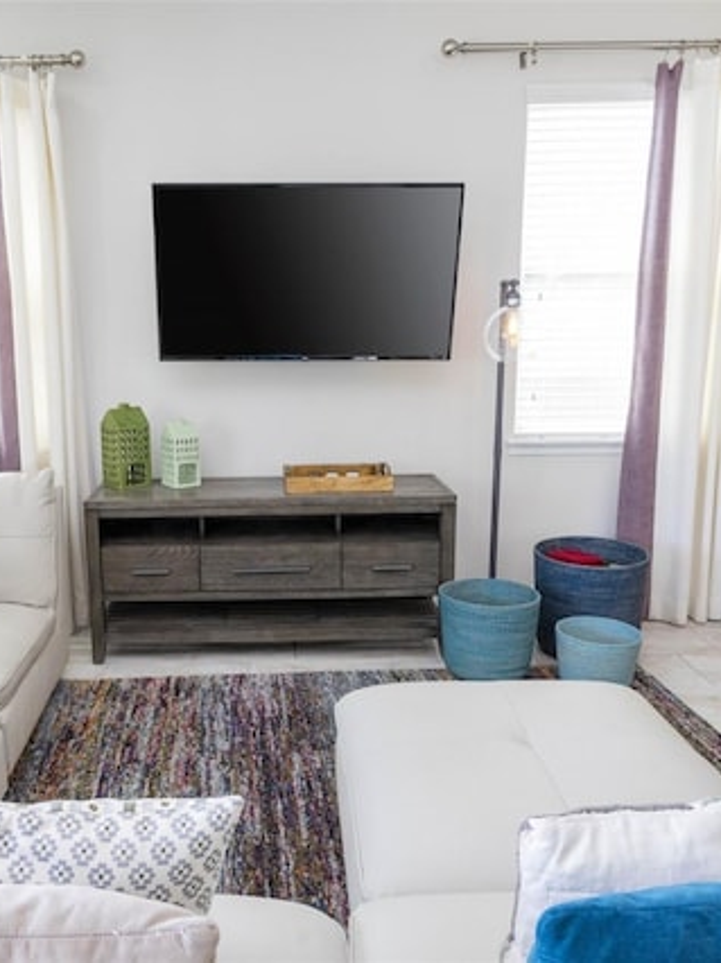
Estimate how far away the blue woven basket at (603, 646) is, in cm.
275.6
